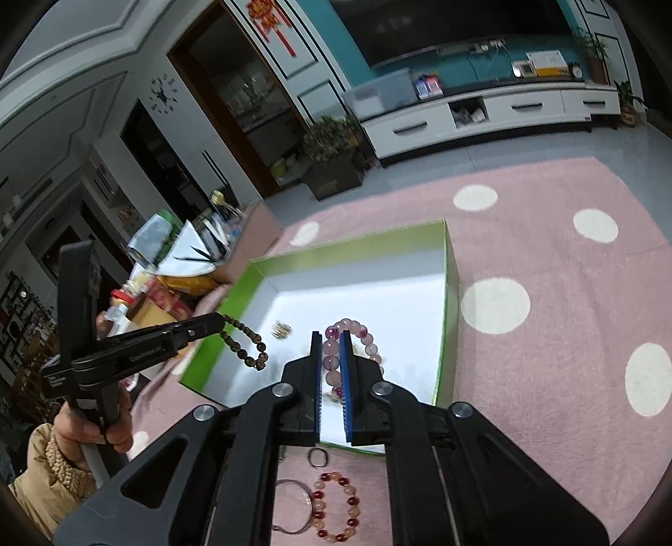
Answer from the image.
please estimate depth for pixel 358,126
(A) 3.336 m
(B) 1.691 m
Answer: B
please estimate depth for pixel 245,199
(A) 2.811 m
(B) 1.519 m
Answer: A
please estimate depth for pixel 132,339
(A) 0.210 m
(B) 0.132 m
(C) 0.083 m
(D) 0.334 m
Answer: B
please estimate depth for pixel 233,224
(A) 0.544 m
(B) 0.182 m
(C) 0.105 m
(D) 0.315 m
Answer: A
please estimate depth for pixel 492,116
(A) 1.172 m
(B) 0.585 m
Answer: A
